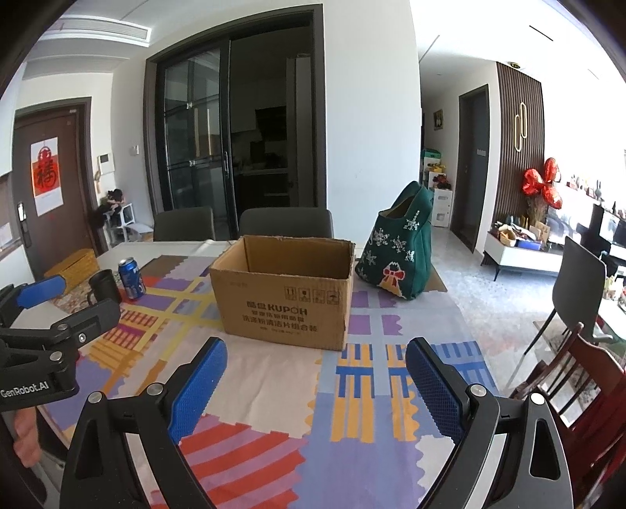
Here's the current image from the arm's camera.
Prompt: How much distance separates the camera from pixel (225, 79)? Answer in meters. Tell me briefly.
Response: Maybe 1.28 meters.

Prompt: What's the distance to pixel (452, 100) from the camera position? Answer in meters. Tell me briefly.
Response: It's roughly 2.56 meters from the lens.

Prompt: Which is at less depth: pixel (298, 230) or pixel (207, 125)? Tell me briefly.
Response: Pixel (298, 230), it seems.

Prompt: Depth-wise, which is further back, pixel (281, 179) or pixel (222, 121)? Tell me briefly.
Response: My answer is pixel (281, 179).

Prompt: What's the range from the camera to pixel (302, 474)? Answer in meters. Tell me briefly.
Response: I'd say 0.21 meters.

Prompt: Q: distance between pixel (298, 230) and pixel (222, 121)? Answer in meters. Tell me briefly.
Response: My estimate is 1.27 meters.

